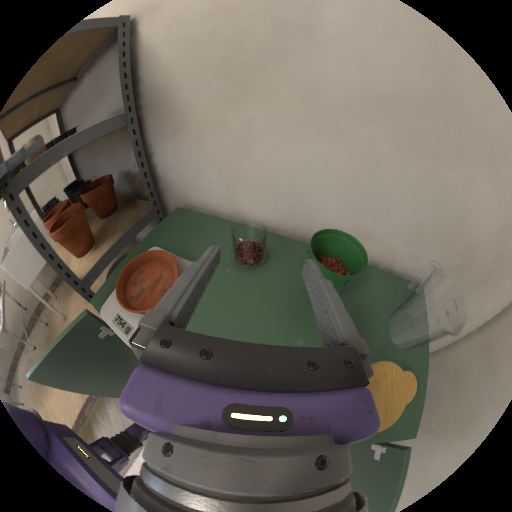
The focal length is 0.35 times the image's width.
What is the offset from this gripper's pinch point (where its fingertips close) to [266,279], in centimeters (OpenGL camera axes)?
(1.5, -4.4, -19.1)

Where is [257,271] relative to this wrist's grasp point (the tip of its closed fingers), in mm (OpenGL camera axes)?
(-3, -28, -204)

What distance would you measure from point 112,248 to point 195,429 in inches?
23.33

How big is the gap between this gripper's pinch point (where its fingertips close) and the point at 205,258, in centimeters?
5.6

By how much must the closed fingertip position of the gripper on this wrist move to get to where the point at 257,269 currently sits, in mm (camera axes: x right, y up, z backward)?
(-3, -24, -207)

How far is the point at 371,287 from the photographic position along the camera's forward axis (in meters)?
0.344

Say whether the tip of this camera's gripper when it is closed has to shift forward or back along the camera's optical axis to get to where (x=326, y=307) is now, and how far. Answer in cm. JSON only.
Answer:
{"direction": "back", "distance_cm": 6.8}

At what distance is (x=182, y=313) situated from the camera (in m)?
0.084

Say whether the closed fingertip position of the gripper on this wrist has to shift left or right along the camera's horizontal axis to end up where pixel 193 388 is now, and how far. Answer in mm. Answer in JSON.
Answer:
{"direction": "left", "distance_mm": 24}

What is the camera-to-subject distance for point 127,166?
1.636 ft

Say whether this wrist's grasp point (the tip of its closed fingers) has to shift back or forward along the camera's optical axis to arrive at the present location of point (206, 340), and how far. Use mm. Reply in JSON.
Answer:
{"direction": "back", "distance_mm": 112}

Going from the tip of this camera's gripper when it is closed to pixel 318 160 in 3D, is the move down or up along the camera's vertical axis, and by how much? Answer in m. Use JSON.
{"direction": "up", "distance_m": 0.185}

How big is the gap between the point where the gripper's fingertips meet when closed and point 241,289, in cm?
18.8

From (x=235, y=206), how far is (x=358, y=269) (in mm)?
335

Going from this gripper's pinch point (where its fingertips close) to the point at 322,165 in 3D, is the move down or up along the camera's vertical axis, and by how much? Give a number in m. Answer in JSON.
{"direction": "up", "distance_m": 0.177}

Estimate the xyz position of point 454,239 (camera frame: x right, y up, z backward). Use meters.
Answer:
(0.465, 0.039, -0.222)

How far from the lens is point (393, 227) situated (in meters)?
0.302

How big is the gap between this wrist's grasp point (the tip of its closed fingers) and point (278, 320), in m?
0.177

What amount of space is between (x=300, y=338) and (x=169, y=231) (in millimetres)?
422

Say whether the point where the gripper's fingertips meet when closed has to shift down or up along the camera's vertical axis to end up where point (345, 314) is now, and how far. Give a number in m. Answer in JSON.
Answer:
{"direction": "down", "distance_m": 0.031}
